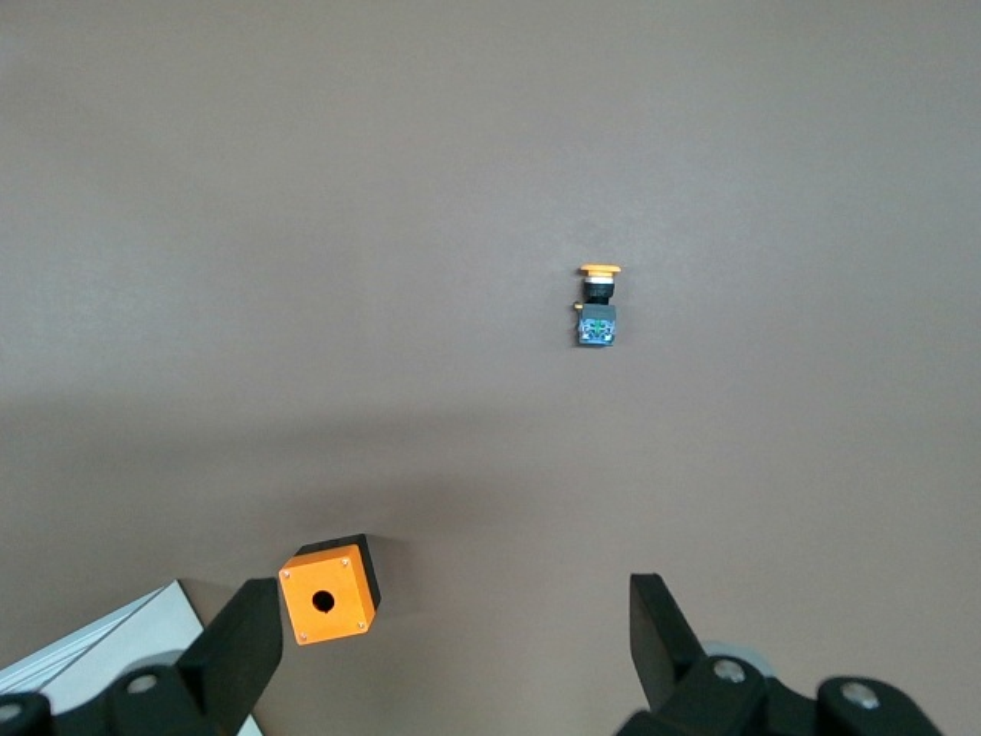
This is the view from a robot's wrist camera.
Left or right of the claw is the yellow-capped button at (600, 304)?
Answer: right
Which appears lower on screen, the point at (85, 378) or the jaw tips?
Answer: the jaw tips
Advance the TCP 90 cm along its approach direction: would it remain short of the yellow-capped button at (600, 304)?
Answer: no
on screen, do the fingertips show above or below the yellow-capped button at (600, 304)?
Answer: below
